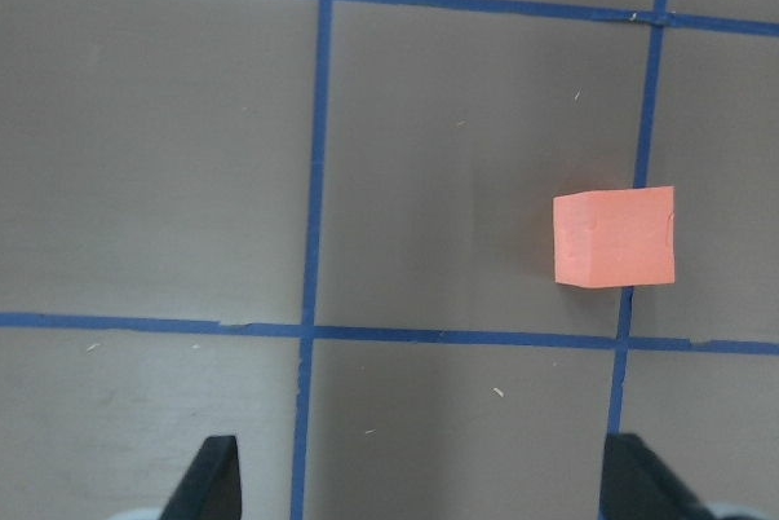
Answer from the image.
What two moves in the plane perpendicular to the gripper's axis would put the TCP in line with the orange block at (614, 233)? 0.137 metres to the right, 0.034 metres up
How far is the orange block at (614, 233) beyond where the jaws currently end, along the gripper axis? 0.246 metres
